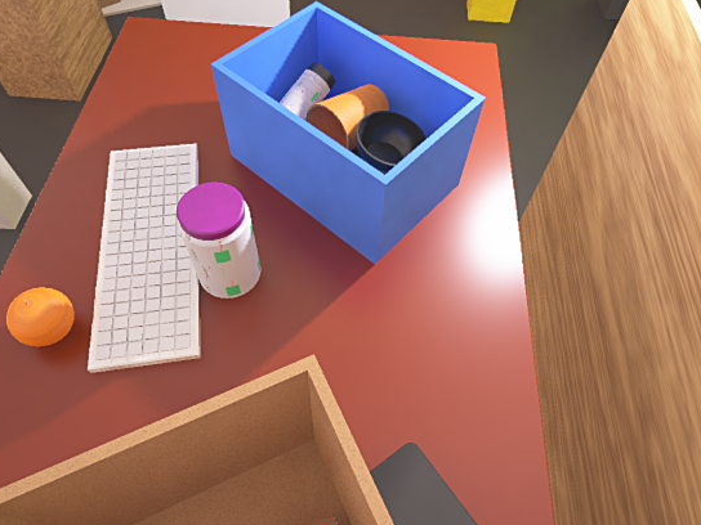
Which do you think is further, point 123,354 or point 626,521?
point 626,521

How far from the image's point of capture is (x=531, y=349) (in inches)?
26.90

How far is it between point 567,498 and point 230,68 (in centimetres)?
98.8

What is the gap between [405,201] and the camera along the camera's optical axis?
0.684 meters

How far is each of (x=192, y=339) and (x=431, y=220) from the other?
1.224 ft

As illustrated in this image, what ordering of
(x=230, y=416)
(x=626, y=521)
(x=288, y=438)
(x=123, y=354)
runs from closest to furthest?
(x=230, y=416) < (x=288, y=438) < (x=123, y=354) < (x=626, y=521)

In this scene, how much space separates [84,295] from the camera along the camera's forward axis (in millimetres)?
705

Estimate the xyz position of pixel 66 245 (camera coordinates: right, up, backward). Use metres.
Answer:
(-0.396, 0.024, -0.746)

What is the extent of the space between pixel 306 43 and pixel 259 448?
584mm

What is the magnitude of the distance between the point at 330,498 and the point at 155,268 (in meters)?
0.368

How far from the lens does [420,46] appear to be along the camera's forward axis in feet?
3.304

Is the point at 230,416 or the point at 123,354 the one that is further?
the point at 123,354

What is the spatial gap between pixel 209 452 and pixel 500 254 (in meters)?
0.476

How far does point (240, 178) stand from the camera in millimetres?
821

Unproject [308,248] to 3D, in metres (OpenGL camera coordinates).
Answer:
(-0.059, 0.019, -0.755)

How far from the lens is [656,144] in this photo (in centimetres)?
82.0

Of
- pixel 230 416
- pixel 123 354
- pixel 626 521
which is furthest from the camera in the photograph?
pixel 626 521

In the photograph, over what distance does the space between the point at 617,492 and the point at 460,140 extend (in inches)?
24.44

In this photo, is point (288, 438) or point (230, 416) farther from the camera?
point (288, 438)

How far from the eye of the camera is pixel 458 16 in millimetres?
2405

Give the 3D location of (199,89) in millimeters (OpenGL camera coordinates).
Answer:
(-262, 300, -925)

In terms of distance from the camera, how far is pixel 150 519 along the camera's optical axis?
1.849 feet

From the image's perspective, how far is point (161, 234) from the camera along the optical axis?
0.740m
